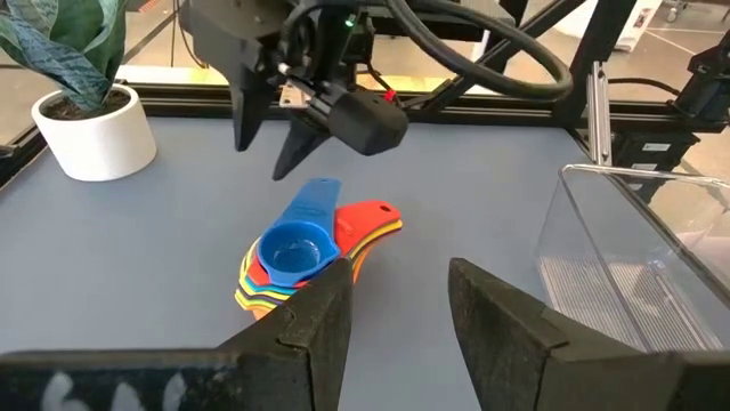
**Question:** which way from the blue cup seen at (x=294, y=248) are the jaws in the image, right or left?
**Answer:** right

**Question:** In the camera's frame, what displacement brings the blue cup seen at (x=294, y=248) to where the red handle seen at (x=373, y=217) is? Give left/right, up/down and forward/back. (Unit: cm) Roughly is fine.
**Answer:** right: 6 cm; up: 2 cm; forward: 2 cm

